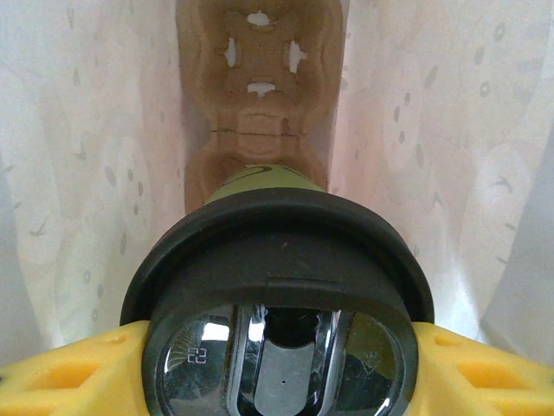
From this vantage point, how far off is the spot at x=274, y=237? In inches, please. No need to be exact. Depth: 3 in.
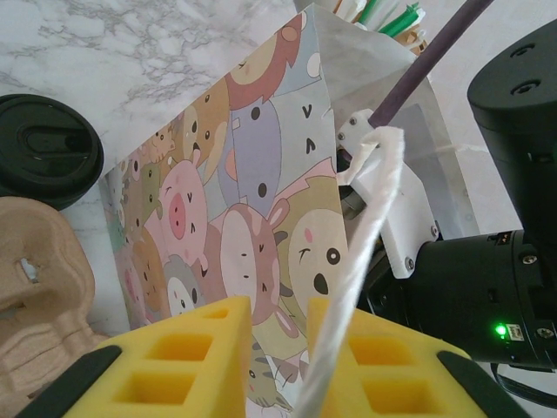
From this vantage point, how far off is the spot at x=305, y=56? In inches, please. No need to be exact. Depth: 5 in.
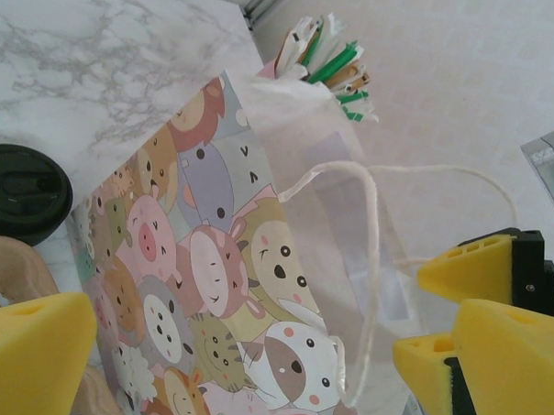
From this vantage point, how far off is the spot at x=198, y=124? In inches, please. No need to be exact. Depth: 8 in.
